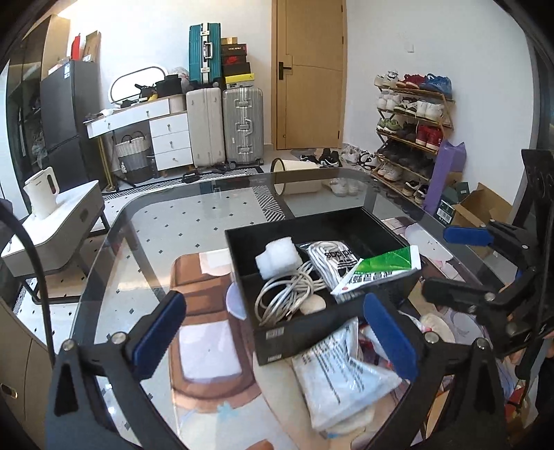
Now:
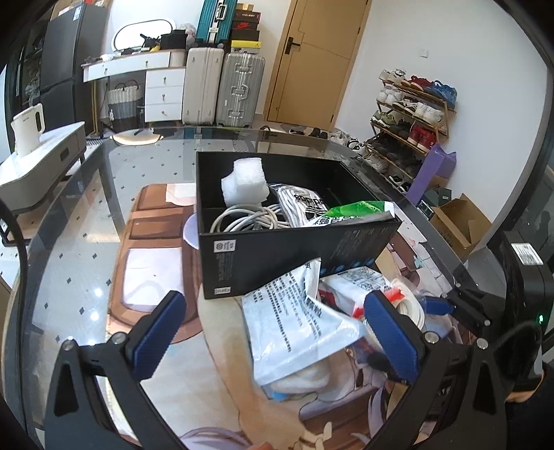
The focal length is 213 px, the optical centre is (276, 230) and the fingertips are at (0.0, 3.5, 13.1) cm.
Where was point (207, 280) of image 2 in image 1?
[259, 350]
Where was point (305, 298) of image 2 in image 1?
[348, 359]
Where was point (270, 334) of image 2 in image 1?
[322, 390]
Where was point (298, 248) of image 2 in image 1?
[337, 317]
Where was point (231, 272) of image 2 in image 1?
[281, 344]
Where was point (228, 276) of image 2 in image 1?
[279, 347]
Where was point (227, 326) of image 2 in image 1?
[283, 387]
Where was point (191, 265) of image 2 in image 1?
[241, 336]
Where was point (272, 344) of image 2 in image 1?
[324, 399]
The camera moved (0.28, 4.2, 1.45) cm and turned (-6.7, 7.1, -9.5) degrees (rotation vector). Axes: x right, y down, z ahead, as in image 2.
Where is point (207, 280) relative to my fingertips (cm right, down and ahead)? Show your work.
Same point in image 1: (259, 350)
Lens distortion: too large to triangulate
Depth ≈ 14.0 cm
Right of the camera ≈ -4.8 cm
Down from the camera ≈ 3.5 cm
From the fingertips = (right, down, depth) - fingertips = (-4.8, 3.5, 14.0) - (0.0, 3.5, 13.1) = (-4.8, 0.0, 0.9) cm
If I closed now, would that point be between the fingertips? maybe
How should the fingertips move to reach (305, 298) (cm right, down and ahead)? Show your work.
Same point in image 1: (348, 359)
Lens distortion: too large to triangulate
Depth ≈ 12.9 cm
Right of the camera ≈ 1.9 cm
Down from the camera ≈ 4.3 cm
From the fingertips = (right, down, depth) - fingertips = (1.9, 4.3, 12.9) - (0.0, 3.5, 13.1) = (1.9, 0.8, -0.2) cm
If I closed now, would that point be between the fingertips? yes
